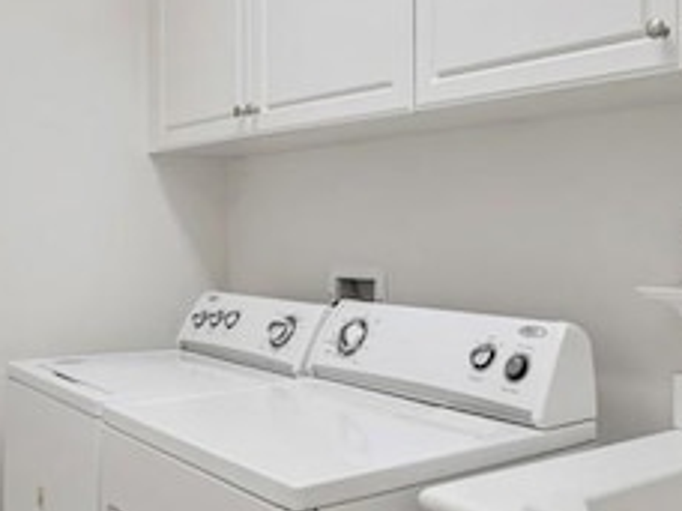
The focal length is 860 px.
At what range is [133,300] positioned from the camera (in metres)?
2.60

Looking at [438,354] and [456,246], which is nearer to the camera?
[438,354]

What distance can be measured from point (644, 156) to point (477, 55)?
0.39 meters

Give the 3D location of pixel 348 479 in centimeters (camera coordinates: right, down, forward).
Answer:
(1, 31, 120)

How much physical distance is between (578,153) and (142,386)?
1.05 m

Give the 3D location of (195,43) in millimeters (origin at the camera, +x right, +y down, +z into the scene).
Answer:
(-389, -578, 2312)

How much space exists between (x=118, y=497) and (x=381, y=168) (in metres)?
1.01

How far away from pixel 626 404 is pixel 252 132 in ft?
3.50

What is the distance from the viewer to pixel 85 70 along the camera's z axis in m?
2.48

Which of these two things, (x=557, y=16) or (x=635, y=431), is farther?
(x=635, y=431)

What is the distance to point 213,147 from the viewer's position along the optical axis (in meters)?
2.48

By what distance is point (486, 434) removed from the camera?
4.66ft

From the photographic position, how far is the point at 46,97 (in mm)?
2425

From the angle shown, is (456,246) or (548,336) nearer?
(548,336)

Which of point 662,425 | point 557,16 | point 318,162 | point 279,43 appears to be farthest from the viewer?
point 318,162

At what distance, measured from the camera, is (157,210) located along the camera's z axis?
2.64 meters

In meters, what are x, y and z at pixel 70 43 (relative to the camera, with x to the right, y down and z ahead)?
(-0.77, -0.61, 2.45)

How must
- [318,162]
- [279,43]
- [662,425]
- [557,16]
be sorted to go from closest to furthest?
[557,16]
[662,425]
[279,43]
[318,162]

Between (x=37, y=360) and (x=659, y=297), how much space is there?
1.64m

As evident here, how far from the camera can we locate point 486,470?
52.8 inches

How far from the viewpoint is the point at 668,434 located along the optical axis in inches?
58.0

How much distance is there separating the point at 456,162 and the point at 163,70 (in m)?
1.01

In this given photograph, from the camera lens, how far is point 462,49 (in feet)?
4.89
